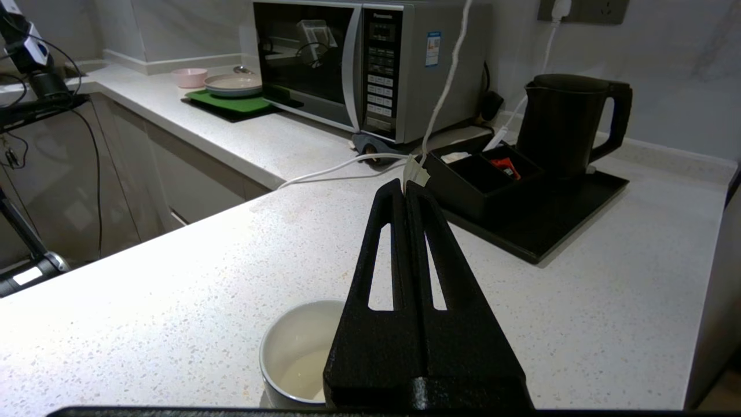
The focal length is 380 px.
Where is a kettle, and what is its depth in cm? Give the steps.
Position in the image: (565, 125)
Opposite edges: (565, 178), (581, 76)
Size in the image = √((581 − 565)² + (178 − 76)²) = 103 px
Actual size ≈ 16.5 cm
Distance = focal length × actual size / size in the image = 380 × 16.5 / 103 = 60.9 cm
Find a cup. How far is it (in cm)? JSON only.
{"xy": [295, 353], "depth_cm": 28.6}
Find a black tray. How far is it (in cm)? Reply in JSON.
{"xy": [556, 223], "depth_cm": 56.2}
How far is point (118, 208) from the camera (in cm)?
140.5
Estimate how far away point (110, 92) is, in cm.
118.7
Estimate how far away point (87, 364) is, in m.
0.36
